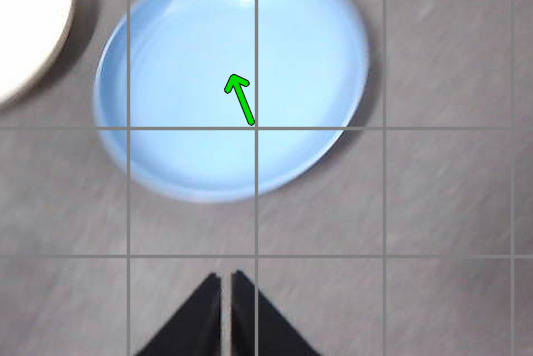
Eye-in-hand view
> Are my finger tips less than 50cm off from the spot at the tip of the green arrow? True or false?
True
